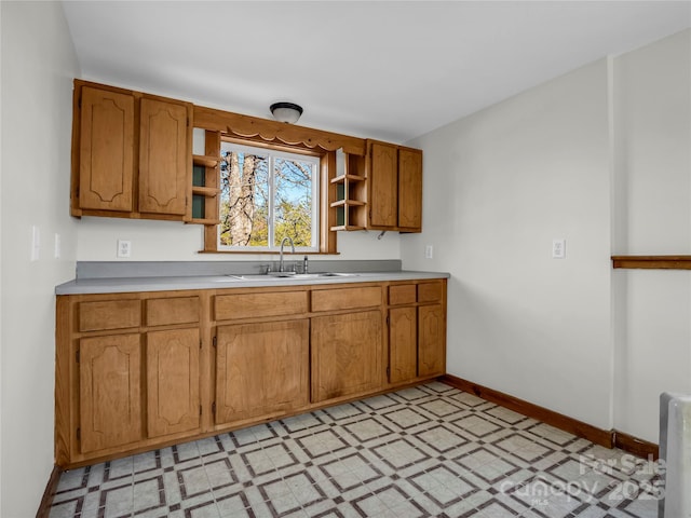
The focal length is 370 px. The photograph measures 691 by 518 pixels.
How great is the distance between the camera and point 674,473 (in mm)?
765

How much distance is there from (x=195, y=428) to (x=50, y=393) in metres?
0.76

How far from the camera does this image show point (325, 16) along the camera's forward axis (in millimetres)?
1848

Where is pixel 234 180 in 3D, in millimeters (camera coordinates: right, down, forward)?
(-907, -642, 3064)

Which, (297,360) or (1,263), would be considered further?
(297,360)

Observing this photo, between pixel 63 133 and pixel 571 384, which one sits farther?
pixel 571 384

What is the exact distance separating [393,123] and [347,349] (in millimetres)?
1975

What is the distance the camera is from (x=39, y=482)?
4.94 ft

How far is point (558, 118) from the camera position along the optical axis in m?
2.44

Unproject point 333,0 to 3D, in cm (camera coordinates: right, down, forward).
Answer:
(-6, -120, 173)

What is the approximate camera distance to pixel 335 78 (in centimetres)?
246

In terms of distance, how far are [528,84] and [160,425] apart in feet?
10.3

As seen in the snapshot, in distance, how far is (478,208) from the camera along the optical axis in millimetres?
2986

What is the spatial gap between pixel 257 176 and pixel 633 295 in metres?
2.75

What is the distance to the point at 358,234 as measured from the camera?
357cm

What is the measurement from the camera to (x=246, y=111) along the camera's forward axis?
2969 mm

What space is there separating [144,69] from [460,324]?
2.94m

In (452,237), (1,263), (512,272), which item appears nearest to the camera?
(1,263)

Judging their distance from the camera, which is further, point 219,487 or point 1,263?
point 219,487

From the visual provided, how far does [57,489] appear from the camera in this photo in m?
1.76

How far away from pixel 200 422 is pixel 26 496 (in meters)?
0.91

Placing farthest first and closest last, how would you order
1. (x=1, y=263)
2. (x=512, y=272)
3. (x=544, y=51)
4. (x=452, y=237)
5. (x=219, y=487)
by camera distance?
(x=452, y=237), (x=512, y=272), (x=544, y=51), (x=219, y=487), (x=1, y=263)

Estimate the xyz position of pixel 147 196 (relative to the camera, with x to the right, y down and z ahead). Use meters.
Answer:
(-1.22, -0.38, 2.30)
